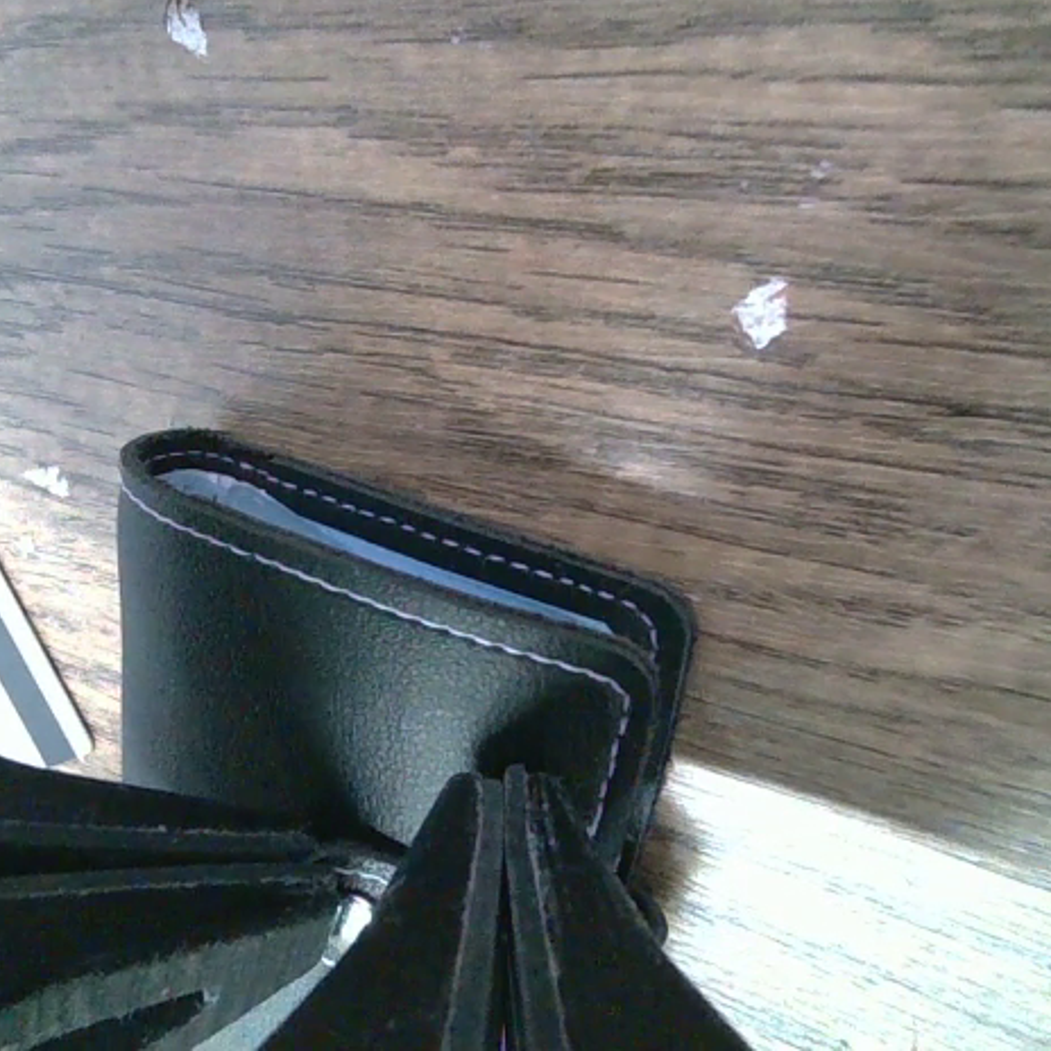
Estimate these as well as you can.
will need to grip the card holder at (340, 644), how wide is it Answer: 4.1 cm.
